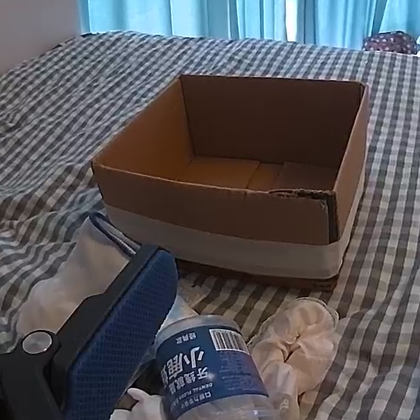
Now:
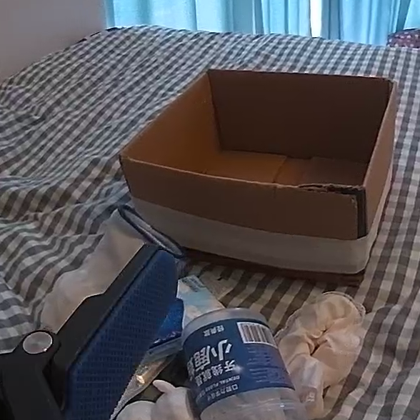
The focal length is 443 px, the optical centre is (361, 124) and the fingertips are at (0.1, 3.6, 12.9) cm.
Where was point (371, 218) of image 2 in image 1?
[343, 223]
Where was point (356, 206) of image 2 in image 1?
[327, 211]
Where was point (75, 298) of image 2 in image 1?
[51, 306]
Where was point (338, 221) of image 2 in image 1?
[309, 226]
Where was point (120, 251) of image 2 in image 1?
[92, 259]
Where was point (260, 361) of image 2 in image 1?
[232, 368]
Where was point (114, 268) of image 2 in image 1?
[91, 275]
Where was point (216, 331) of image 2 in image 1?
[188, 338]
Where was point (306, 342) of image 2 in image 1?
[280, 348]
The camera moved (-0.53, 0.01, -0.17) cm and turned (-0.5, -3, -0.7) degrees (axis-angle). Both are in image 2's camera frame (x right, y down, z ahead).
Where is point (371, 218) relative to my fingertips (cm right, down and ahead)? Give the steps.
Same point in image 1: (343, 223)
Lens distortion: small
With the camera's turn undone = (343, 223) rotated by (0.5, 3, 0.7) degrees = (365, 219)
Shift in x = 365 - 371 = -6 px, too small to triangulate
Depth ~ 34.5 cm
Right of the camera ~ 0.8 cm
Down from the camera ~ 7.5 cm
Offset = (right, down, depth) - fingertips = (0.8, 7.5, 34.5) - (0.1, 3.6, 12.9) = (0.7, 3.9, 21.6) cm
Between the fingers? no
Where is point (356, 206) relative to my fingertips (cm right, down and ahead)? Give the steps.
Same point in image 1: (327, 211)
Lens distortion: small
With the camera's turn undone = (327, 211) rotated by (0.5, 3, 0.7) degrees = (349, 206)
Shift in x = 349 - 356 = -7 px, too small to triangulate
Depth ~ 31.3 cm
Right of the camera = (x - centre x) * depth / focal length = (356 - 361) * 31.3 / 443 = -0.4 cm
Down from the camera = (y - centre y) * depth / focal length = (206 - 124) * 31.3 / 443 = 5.8 cm
Offset = (right, down, depth) - fingertips = (-0.4, 5.8, 31.3) - (0.1, 3.6, 12.9) = (-0.5, 2.2, 18.4) cm
Between the fingers? no
